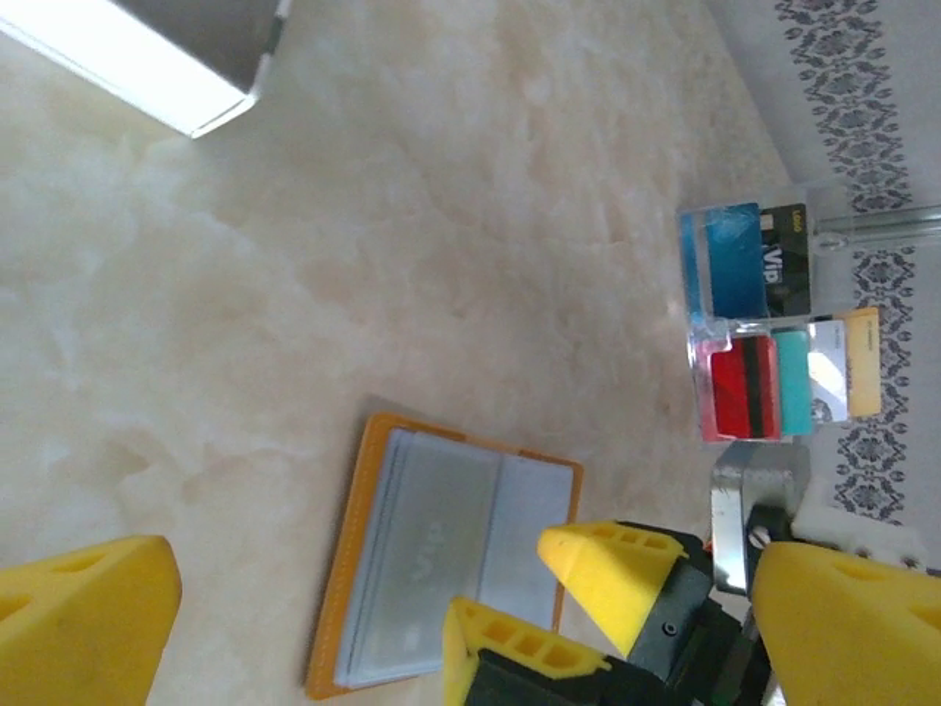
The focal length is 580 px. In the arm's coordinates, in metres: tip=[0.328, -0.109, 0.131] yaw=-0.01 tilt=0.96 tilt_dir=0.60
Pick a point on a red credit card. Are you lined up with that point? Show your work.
Red credit card: pixel (746, 368)
Going straight down, the gripper lands at: (164, 479)
Offset right in the picture ≈ 0.418 m
Offset up in the picture ≈ 0.040 m
Picture right, in the arm's axes = (cos(yaw), sin(yaw)) = (cos(-0.01), sin(-0.01)) = (1.000, -0.010)
Picture up, in the arm's axes = (-sin(yaw), cos(yaw)) = (0.010, 1.000)
Move = offset right × picture right + offset up × picture up = 0.418 × (1.000, -0.010) + 0.040 × (0.010, 1.000) = (0.418, 0.036) m
Goal = tip + move = (0.328, -0.109) + (0.418, 0.036) = (0.746, -0.073) m
Length of the move = √(0.418² + 0.036²) = 0.420 m
Lined up (within 0.02 m)? 0.420 ≥ 0.02, so no
